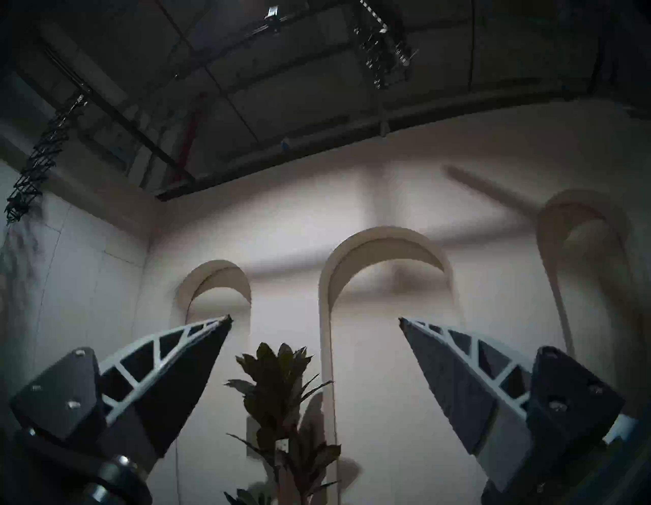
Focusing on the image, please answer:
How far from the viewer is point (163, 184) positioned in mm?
3248

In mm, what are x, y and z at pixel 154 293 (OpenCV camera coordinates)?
(-1450, 371, 2035)

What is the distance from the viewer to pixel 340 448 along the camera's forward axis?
3.582 feet

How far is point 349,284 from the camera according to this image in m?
1.698

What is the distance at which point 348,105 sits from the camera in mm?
3388

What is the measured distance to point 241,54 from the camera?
9.115 feet

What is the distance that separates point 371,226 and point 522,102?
65.24 inches

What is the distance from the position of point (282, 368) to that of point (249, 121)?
12.157ft

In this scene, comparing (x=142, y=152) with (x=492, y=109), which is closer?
(x=492, y=109)

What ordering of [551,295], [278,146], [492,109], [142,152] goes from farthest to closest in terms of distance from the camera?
[142,152] → [278,146] → [492,109] → [551,295]

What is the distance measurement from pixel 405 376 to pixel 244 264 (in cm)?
131.2

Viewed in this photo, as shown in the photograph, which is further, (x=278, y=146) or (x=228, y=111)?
(x=228, y=111)

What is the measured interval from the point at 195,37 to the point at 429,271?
3388 mm

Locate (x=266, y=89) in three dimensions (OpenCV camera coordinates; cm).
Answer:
(-72.7, -222.8, 320.0)

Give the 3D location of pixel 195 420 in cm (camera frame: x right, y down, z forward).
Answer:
(-93.1, 127.5, 166.0)

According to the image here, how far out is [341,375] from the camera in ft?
4.887

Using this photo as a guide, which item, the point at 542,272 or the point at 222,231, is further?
the point at 222,231

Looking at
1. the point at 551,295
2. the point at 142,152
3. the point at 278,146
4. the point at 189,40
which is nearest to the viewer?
the point at 551,295

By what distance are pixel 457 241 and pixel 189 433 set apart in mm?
2312

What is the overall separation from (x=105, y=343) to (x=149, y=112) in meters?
3.565

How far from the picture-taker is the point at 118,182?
78.61 inches

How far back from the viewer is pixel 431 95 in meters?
3.348

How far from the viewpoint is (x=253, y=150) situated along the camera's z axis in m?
4.206
